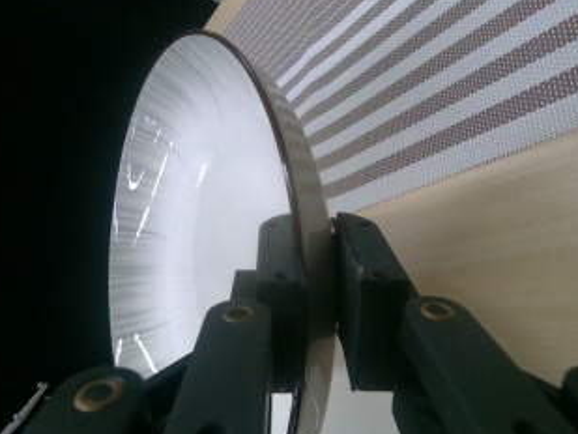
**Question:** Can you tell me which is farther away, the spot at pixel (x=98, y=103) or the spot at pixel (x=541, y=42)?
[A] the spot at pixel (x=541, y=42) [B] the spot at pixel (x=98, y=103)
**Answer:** [B] the spot at pixel (x=98, y=103)

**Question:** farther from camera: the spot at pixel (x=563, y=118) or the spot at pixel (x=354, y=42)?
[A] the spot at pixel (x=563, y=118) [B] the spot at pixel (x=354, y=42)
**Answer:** [B] the spot at pixel (x=354, y=42)

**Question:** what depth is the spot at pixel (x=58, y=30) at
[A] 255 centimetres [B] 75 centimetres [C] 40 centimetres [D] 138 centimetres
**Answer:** [D] 138 centimetres

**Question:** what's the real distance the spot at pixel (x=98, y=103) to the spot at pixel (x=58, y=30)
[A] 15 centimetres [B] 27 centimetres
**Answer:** [B] 27 centimetres

